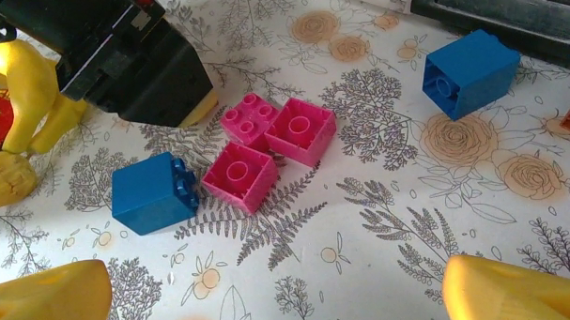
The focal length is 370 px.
From the camera's perspective, does the pink brick at (301,131) sit right or left of the hand?
right
The pink brick at (301,131) is where the blue brick at (470,71) has to end up. Which way does it move, left or right?
left
Picture-wise, does getting the blue brick at (470,71) to the pink brick at (301,131) require moving it down or up?
down
